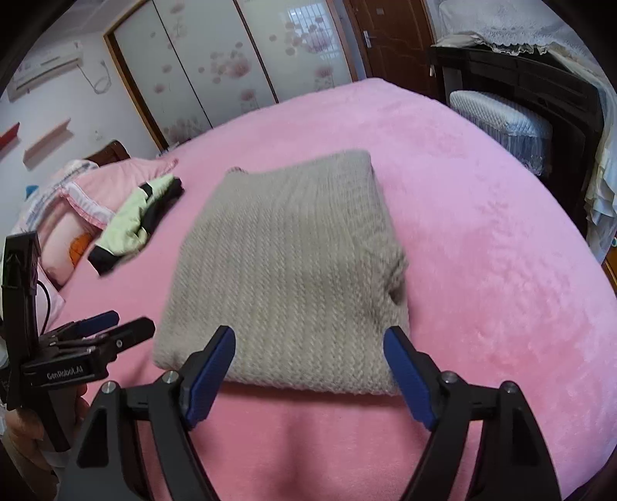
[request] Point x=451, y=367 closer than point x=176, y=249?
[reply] Yes
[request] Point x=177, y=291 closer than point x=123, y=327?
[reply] No
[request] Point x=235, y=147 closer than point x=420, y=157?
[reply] No
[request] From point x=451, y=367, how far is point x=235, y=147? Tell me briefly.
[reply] approx 819 millimetres
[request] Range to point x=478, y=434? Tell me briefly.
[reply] About 99 millimetres from the camera.
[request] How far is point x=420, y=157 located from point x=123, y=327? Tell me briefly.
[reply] Around 432 millimetres, point to point.
